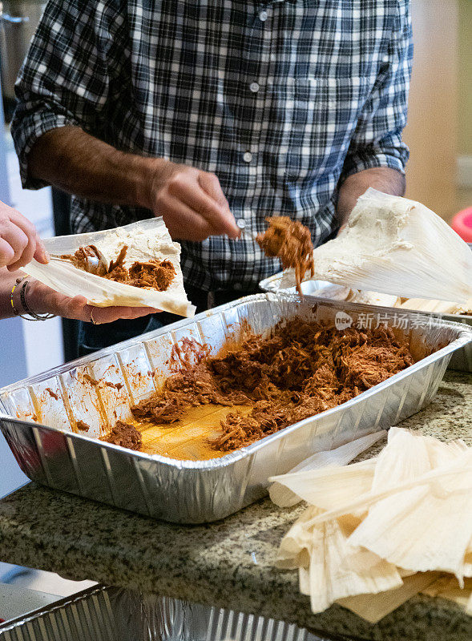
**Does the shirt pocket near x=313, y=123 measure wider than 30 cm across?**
nope

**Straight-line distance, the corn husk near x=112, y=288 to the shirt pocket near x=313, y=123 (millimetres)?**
~542 mm

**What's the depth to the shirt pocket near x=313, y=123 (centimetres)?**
153.8 cm, roughly.

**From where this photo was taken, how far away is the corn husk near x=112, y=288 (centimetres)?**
Close to 111.8 cm.

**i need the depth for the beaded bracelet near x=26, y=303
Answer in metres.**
The depth is 1.234 m.

